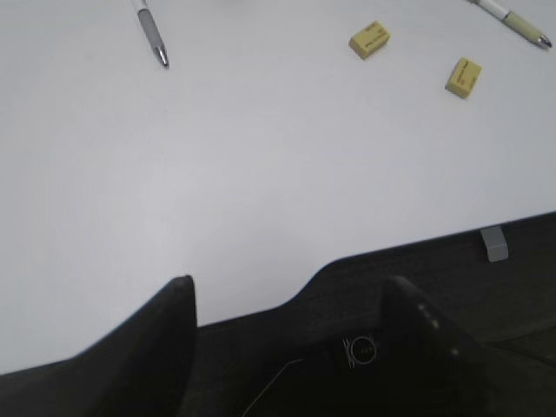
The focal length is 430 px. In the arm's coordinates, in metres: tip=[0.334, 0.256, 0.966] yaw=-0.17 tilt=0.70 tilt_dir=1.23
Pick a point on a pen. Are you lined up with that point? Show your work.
Pen: at (506, 13)
Where the gripper would land if it went straight down: (222, 332)
Gap right in the picture: about 0.247 m
Gap up in the picture: about 0.295 m
Picture right, in the arm's axes = (cos(yaw), sin(yaw)) = (cos(-0.17), sin(-0.17)) = (0.986, -0.169)
Picture up, in the arm's axes = (-sin(yaw), cos(yaw)) = (0.169, 0.986)
Move = gap right * picture right + gap up * picture up = 0.247 * (0.986, -0.169) + 0.295 * (0.169, 0.986) = (0.293, 0.249) m
New position = tip + move = (0.334, 0.256) + (0.293, 0.249) = (0.627, 0.505) m
Distance to move = sqrt(0.293^2 + 0.249^2) = 0.385 m
Lined up (within 0.02 m)? 0.385 >= 0.02, so no
